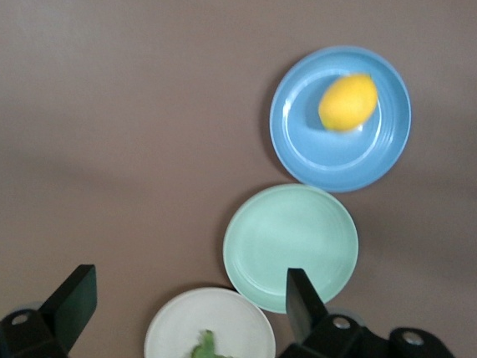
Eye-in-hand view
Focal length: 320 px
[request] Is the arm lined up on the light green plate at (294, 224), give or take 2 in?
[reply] No.
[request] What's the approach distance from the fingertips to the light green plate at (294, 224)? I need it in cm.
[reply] Around 31.3 cm.
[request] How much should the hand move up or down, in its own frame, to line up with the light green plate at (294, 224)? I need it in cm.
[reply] Down by 6.0 cm.
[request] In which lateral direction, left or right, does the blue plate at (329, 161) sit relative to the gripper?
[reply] Right.
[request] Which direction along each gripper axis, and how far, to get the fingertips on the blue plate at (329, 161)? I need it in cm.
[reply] Right by 17.8 cm, up by 3.6 cm, forward by 30.4 cm.
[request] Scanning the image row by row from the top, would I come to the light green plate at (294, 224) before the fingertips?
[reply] Yes.
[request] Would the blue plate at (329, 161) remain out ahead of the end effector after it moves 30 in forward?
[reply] No.
